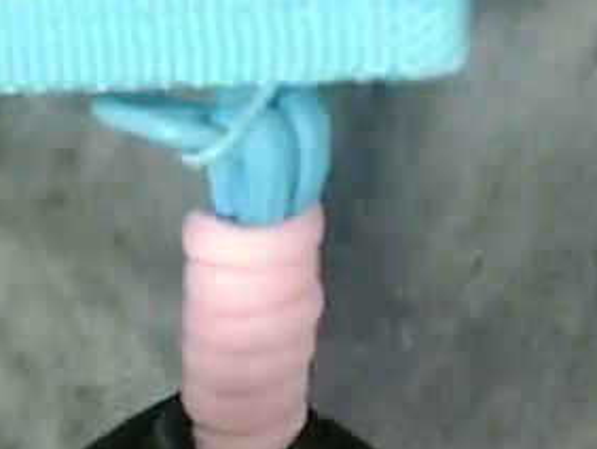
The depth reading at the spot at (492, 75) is 12.6 centimeters.
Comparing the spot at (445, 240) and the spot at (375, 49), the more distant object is the spot at (445, 240).
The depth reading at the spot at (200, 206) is 12.8 centimeters.
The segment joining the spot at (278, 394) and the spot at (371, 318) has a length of 2.2 centimeters.
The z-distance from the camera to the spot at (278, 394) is 11.7 centimeters.
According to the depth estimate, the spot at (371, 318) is 13.3 centimeters from the camera.
